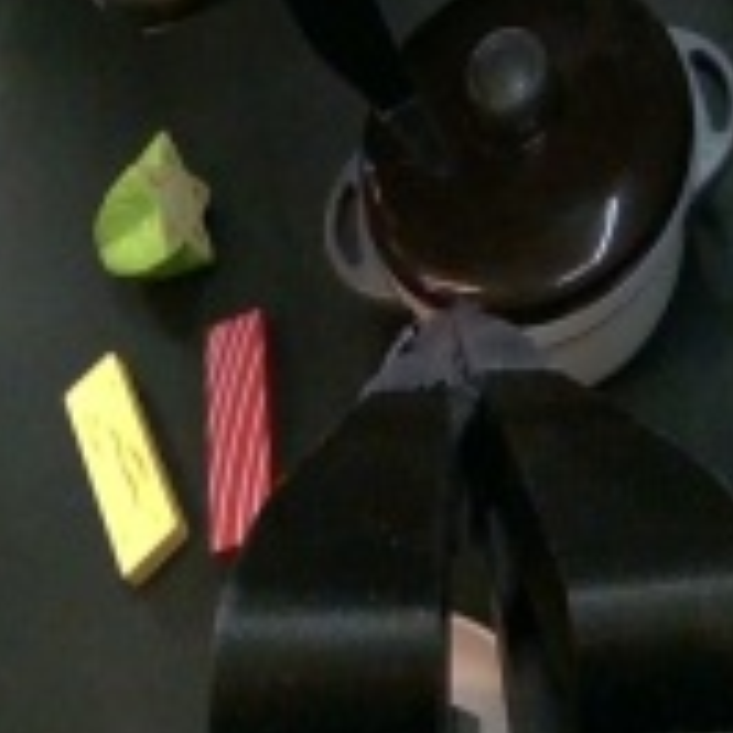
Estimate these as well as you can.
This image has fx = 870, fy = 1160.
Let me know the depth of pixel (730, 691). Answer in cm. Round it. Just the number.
7
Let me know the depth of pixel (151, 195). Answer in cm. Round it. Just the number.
36
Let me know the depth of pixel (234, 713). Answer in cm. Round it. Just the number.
7
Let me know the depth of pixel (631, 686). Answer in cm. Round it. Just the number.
7
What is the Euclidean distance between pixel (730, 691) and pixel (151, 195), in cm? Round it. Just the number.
32
